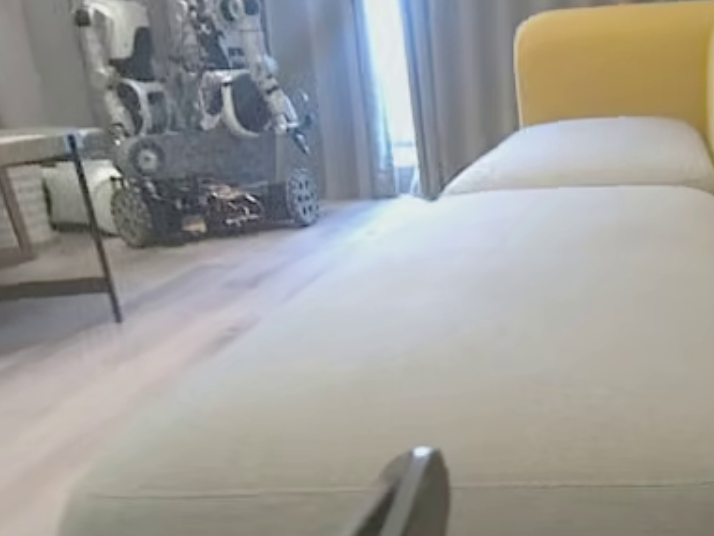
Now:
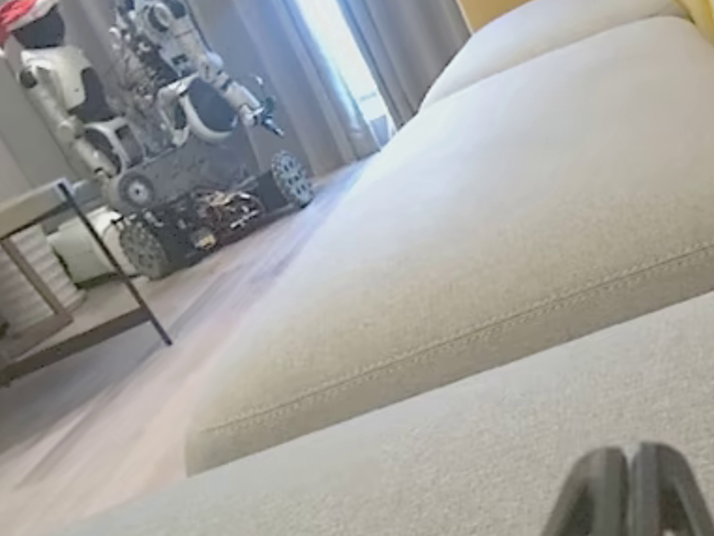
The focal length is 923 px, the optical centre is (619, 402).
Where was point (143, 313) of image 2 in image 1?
[103, 283]
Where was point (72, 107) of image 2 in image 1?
[114, 59]
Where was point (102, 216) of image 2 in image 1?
[102, 169]
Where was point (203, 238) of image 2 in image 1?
[194, 224]
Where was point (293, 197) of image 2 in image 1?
[296, 215]
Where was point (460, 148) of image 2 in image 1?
[463, 269]
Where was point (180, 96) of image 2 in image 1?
[223, 85]
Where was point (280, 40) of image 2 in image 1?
[339, 65]
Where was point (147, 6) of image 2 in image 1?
out of view
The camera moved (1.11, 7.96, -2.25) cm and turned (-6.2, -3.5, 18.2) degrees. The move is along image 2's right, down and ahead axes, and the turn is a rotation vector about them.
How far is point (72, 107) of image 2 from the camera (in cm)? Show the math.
Same point in image 1: (114, 59)
Lens distortion: small
With the camera's turn undone = (114, 59) rotated by (6.2, 3.5, -18.2) degrees = (71, 127)
Shift in y = 127 - 107 = 20 px
Pixels from centre = 127 - 402 = -275 px
Depth = (focal length × move down - pixels from centre × move ahead) / shift = (923 × 7.96 - (-275) × (-2.25)) / 20 = (7347.08 - 618.75) / 20 = 6728.33 / 20 = 336.4 cm
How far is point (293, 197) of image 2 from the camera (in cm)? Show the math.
Same point in image 1: (296, 215)
Lens distortion: small
With the camera's turn undone = (296, 215) rotated by (6.2, 3.5, -18.2) degrees = (293, 218)
Shift in y = 218 - 197 = 21 px
Pixels from centre = 218 - 402 = -184 px
Depth = (focal length × move down - pixels from centre × move ahead) / shift = (923 × 7.96 - (-184) × (-2.25)) / 21 = (7347.08 - 414) / 21 = 6933.08 / 21 = 330.1 cm
